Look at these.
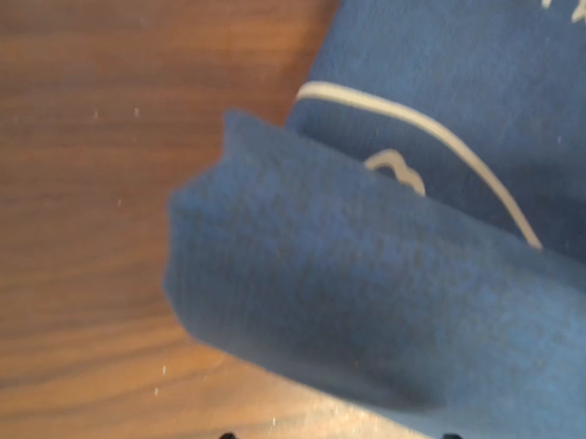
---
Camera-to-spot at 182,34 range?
about 13.8 cm
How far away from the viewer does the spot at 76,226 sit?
about 14.1 cm
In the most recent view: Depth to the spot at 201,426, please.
about 14.6 cm
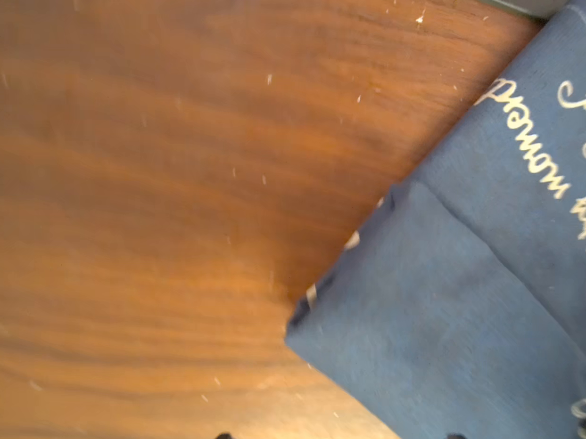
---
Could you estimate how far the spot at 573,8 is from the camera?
about 16.8 cm
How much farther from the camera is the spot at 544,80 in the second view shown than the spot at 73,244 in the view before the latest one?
2.7 cm
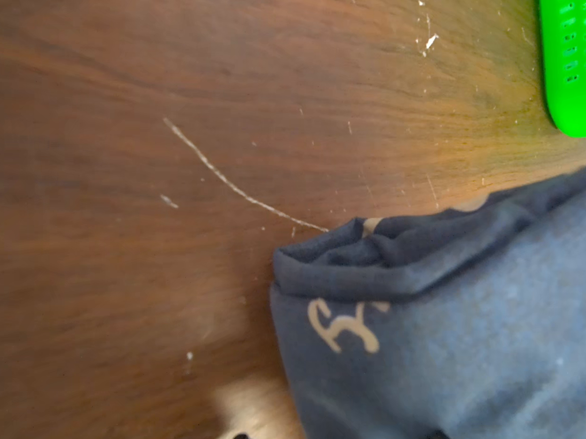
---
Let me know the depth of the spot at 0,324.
about 7.7 cm
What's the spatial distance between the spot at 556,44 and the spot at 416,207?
about 16.4 cm
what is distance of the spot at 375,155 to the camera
about 13.1 cm
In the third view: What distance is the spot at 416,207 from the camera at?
about 14.4 cm
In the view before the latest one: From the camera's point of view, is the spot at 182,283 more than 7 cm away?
yes
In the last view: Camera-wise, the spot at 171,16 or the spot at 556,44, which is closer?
the spot at 171,16
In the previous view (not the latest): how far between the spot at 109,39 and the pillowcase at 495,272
about 22.0 cm
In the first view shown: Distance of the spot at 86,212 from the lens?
about 14.1 cm
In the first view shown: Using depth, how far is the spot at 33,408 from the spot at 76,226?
about 7.6 cm
